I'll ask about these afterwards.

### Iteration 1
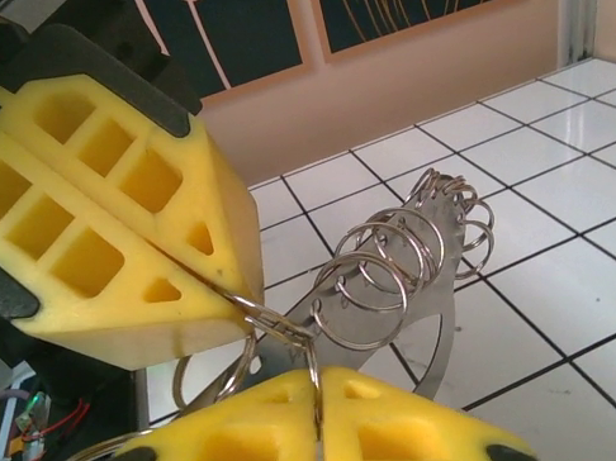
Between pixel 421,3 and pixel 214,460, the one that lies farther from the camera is pixel 421,3.
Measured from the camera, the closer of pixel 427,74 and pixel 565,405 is pixel 565,405.
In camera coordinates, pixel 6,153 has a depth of 9.5 centimetres.

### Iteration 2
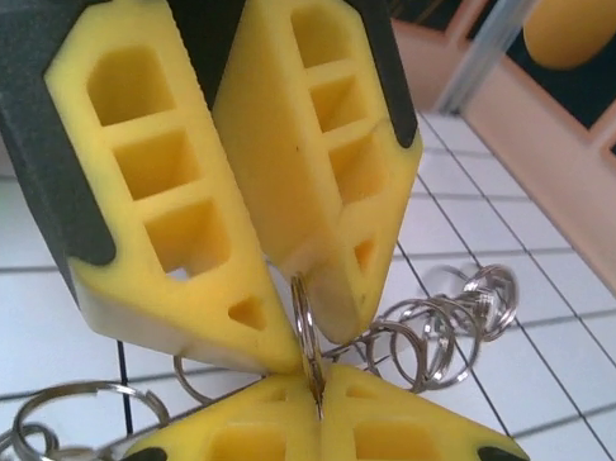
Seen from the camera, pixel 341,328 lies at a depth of 9.3 centimetres.
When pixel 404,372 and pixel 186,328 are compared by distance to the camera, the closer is pixel 186,328.

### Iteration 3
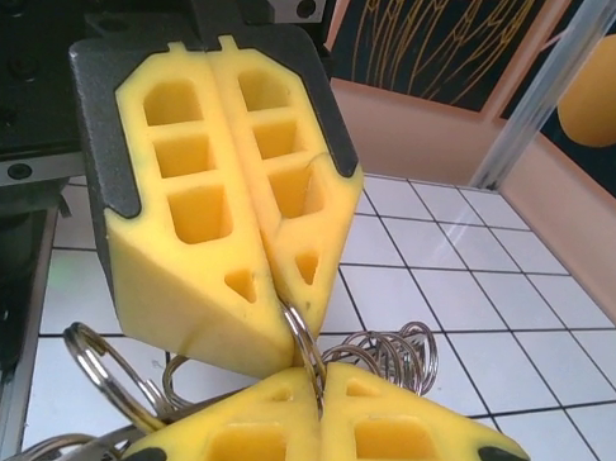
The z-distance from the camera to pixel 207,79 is 9.9 centimetres.
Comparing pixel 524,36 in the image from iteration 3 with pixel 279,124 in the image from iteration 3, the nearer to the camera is pixel 279,124 in the image from iteration 3.

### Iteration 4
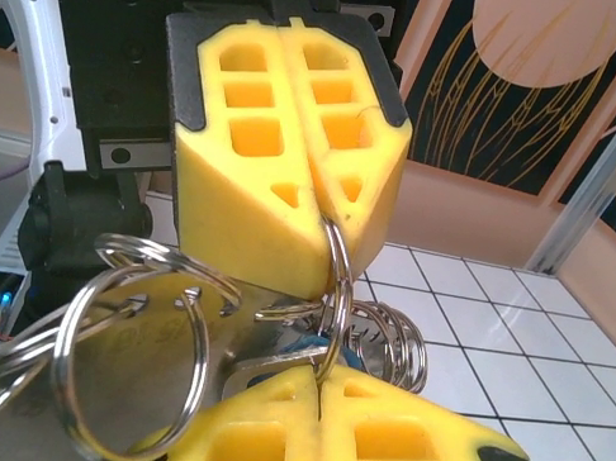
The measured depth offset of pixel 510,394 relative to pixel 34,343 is 50.6 centimetres.

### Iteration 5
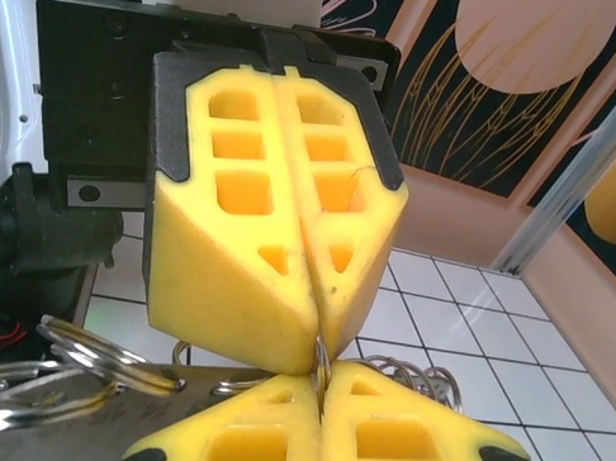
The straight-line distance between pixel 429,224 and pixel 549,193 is 22.4 centimetres.
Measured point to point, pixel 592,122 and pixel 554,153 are 7.6 centimetres apart.
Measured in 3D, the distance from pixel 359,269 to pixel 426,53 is 67.9 centimetres.
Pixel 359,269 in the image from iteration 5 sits 8.8 centimetres from the camera.
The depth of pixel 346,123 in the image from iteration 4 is 10.8 centimetres.
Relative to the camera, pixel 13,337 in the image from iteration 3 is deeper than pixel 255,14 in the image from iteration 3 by 26.6 centimetres.
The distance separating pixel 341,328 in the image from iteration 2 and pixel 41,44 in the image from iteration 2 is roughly 6.6 centimetres.
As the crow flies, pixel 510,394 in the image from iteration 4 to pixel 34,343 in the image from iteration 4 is 59.8 centimetres.
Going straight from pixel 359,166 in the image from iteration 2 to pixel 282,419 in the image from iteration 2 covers 4.6 centimetres.
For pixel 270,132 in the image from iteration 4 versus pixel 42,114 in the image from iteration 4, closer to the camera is pixel 270,132 in the image from iteration 4.
